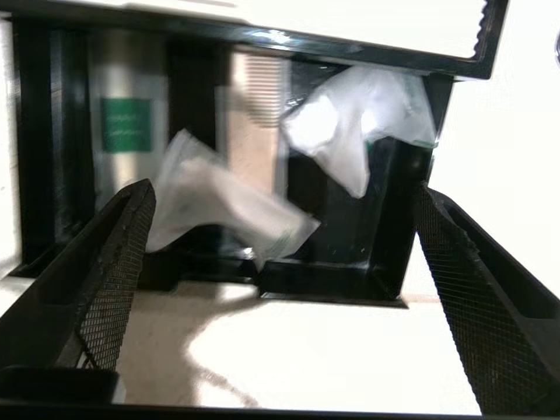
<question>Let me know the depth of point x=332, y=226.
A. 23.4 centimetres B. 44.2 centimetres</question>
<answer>A</answer>
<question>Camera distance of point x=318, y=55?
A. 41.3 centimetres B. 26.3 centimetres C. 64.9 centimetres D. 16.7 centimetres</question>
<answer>D</answer>
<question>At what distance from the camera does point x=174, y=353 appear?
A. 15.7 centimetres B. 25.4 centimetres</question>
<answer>B</answer>
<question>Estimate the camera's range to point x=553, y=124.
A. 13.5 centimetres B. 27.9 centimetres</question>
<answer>B</answer>
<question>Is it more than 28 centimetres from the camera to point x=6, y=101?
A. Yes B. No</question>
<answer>B</answer>
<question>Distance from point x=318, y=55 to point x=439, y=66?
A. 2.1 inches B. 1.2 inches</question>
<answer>A</answer>
